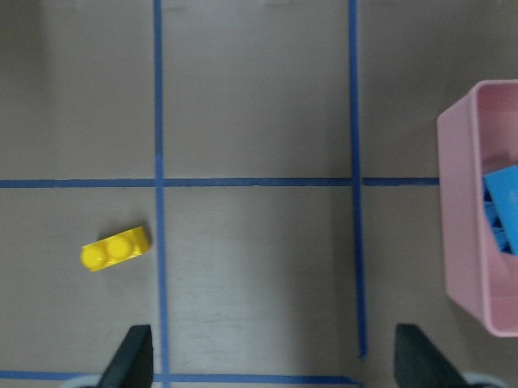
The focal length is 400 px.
### For someone behind the camera facing the same way, is the blue block @ (502, 182) on their left-hand side?
No.

### A box must be placed so both the yellow block @ (129, 244) and the blue block @ (502, 182) are to its right in the image. Which one should it sit just beside, the blue block @ (502, 182) or the yellow block @ (129, 244)?
The yellow block.

### Would you disagree or agree that, from the camera's view, the yellow block @ (129, 244) is not on the gripper's left?
Disagree.

